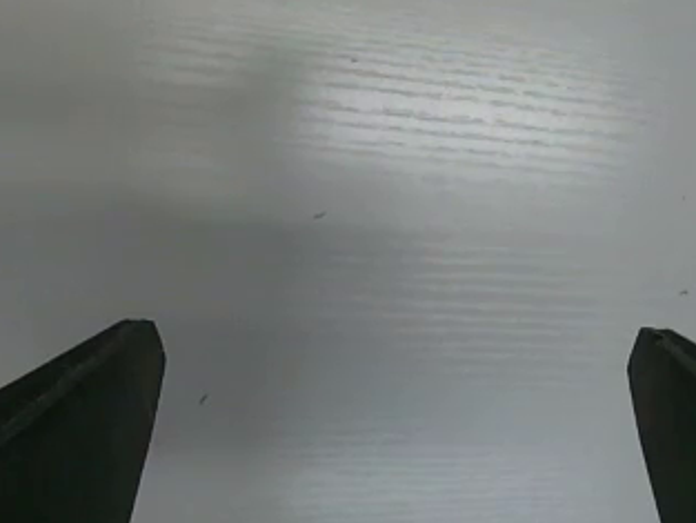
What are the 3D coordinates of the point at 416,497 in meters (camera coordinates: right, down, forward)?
(0.023, 0.077, 0.289)

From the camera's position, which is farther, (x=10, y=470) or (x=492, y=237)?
(x=492, y=237)

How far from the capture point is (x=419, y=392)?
0.928 ft

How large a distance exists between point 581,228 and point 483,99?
0.173ft

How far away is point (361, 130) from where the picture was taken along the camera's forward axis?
10.52 inches

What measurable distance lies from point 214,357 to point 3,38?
0.112 m

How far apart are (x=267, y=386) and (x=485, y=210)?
0.288ft

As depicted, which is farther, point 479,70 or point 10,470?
point 479,70

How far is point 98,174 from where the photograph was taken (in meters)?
0.262

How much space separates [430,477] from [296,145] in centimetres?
11.6

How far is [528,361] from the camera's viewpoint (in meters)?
0.284

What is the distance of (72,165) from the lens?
0.261 m

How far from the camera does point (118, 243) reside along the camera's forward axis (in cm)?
26.6

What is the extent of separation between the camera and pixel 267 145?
26.5cm

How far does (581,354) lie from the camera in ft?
0.937

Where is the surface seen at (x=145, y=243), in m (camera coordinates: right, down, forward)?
(-0.060, -0.006, 0.267)

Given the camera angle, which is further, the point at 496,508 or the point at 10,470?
the point at 496,508

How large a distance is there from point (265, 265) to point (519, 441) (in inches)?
4.00

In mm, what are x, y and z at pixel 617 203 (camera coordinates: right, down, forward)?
(87, -19, 278)

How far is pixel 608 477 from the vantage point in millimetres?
294

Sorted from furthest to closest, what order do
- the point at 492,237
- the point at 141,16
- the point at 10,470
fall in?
the point at 492,237, the point at 141,16, the point at 10,470

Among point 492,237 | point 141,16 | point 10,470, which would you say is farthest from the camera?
point 492,237

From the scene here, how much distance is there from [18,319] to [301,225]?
3.47 inches
